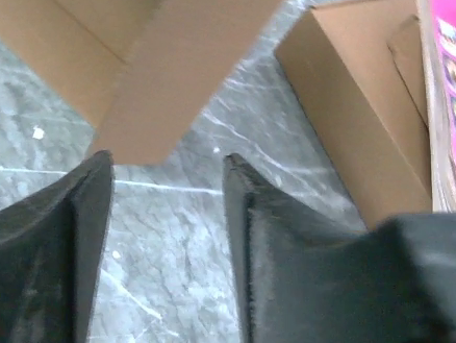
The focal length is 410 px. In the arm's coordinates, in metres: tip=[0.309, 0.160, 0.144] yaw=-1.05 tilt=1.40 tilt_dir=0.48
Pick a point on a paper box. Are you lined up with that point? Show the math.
Paper box: at (198, 41)
Going straight down, the gripper lands at: (122, 237)
Error right in the picture ≈ 0.013 m
Error up in the picture ≈ 0.066 m
Picture right, in the arm's axes = (cos(yaw), sin(yaw)) = (cos(-1.05), sin(-1.05)) = (0.498, -0.867)
Picture up, in the arm's axes = (-sin(yaw), cos(yaw)) = (0.867, 0.498)
Move = error right * picture right + error up * picture up = 0.013 * (0.498, -0.867) + 0.066 * (0.867, 0.498) = (0.064, 0.022) m
New position = tip + move = (0.309, 0.160) + (0.064, 0.022) = (0.373, 0.182) m
Length of the move = sqrt(0.064^2 + 0.022^2) = 0.068 m
Lined up (within 0.02 m)? 0.068 >= 0.02, so no
